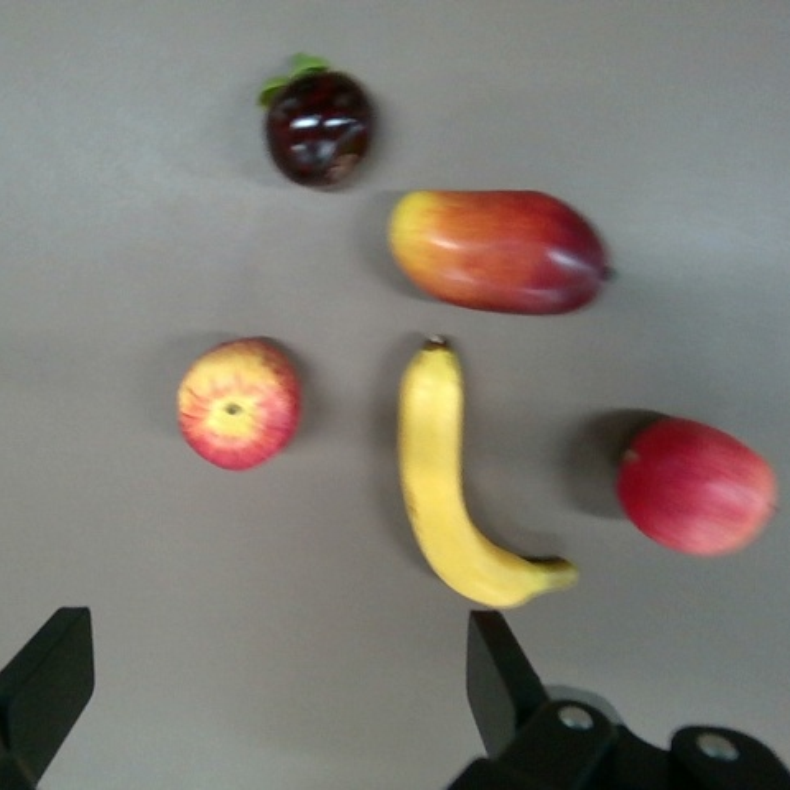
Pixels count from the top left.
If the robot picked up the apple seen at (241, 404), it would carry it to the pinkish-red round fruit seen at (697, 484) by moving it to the right in the frame.
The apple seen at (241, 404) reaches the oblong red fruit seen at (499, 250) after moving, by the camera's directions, 0.137 m right, 0.080 m up and 0.023 m back.
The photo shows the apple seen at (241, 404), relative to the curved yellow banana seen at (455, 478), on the left.
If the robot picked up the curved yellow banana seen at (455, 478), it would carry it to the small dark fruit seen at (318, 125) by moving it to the left in the frame.
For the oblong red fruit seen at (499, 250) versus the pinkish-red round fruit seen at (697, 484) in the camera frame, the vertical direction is up.
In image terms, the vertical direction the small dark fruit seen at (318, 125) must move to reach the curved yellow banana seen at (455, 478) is down.
